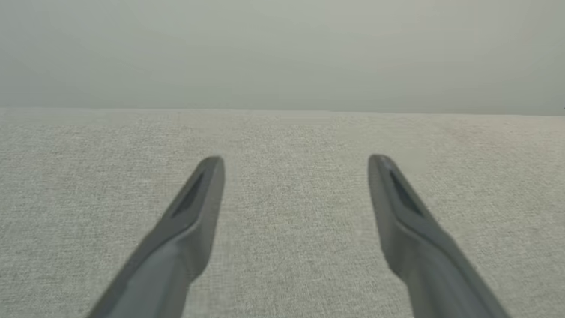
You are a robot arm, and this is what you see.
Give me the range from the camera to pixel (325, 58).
about 0.599 m
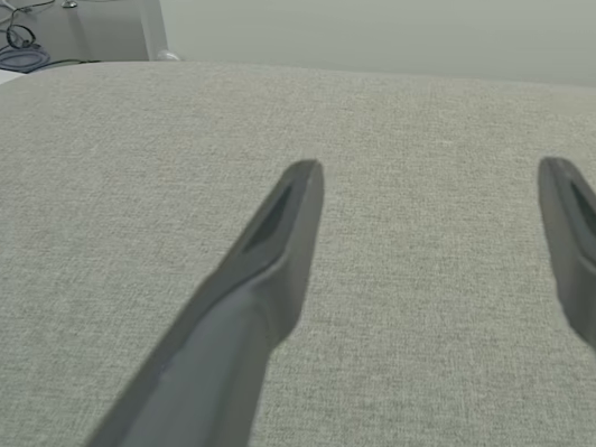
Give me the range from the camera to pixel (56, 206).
about 0.332 m
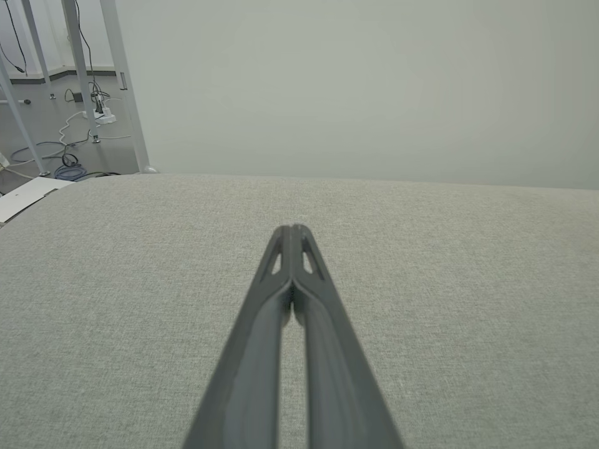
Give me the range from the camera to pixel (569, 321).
about 0.265 m
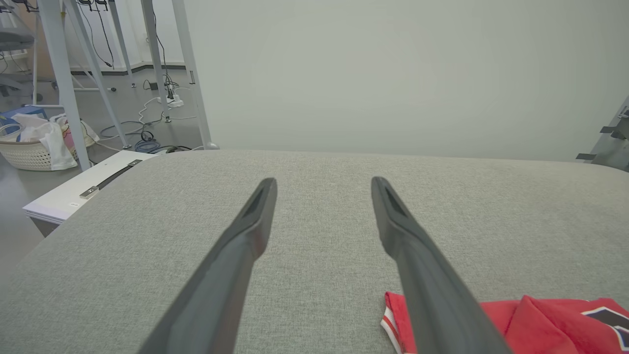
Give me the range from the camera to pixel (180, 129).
about 1.445 m
